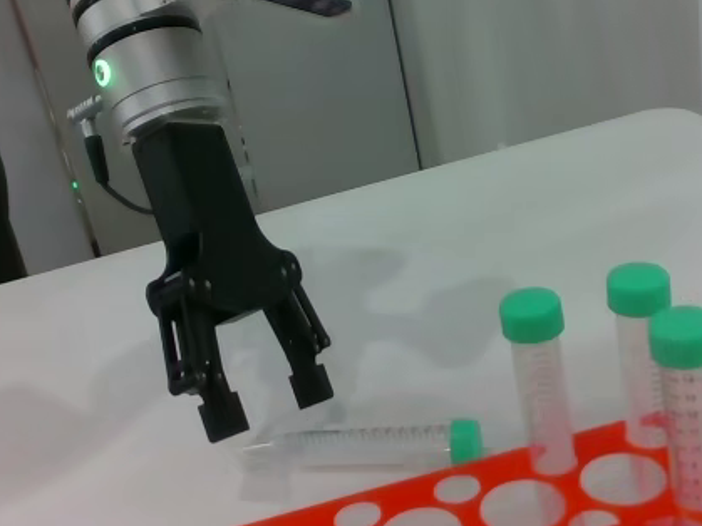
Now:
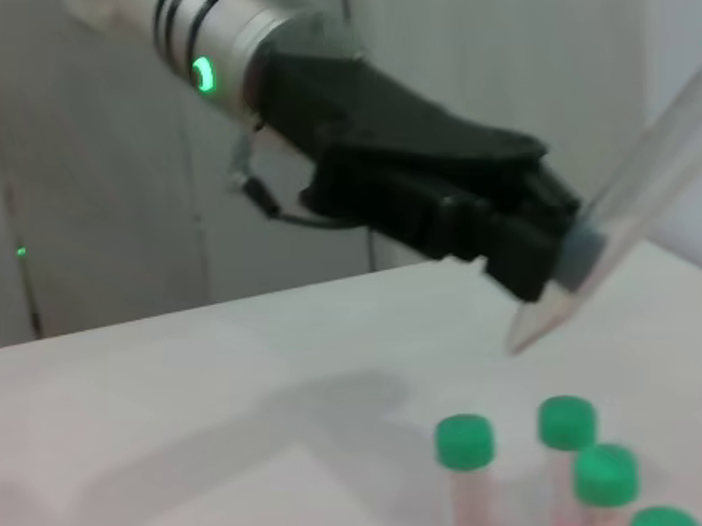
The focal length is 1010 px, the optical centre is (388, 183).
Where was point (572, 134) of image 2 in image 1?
[618, 19]
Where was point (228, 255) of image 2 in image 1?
[276, 173]
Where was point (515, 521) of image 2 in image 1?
[587, 400]
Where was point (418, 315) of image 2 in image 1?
[471, 208]
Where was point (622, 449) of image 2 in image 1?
[701, 309]
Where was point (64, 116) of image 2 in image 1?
hidden
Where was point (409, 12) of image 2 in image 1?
out of view
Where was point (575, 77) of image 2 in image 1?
out of view
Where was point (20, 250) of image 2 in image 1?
[74, 183]
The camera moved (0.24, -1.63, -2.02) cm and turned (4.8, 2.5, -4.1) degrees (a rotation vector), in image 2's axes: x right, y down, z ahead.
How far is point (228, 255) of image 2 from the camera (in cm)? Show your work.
Match in image 1: (276, 173)
Lens distortion: small
Corrected for the turn = (276, 173) rotated by (-4.8, -2.5, 4.1) degrees = (229, 248)
Shift in y = 248 − 255 = -7 px, too small to triangulate
Depth ≈ 218.0 cm
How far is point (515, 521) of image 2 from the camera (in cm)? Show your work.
Match in image 1: (587, 400)
Lens distortion: small
Corrected for the turn = (587, 400) rotated by (-4.8, -2.5, 4.1) degrees = (526, 501)
Shift in y = 501 − 521 = -20 px
Pixels from centre = 501 − 183 = 318 px
Depth = (focal length × move down − pixels from centre × move ahead) ÷ shift = (1010 × (-1.63) − 318 × (-2.02)) ÷ (-20) = (-1646.3 − (-642.36)) ÷ (-20) = -1003.94 ÷ (-20) = 50.2 cm
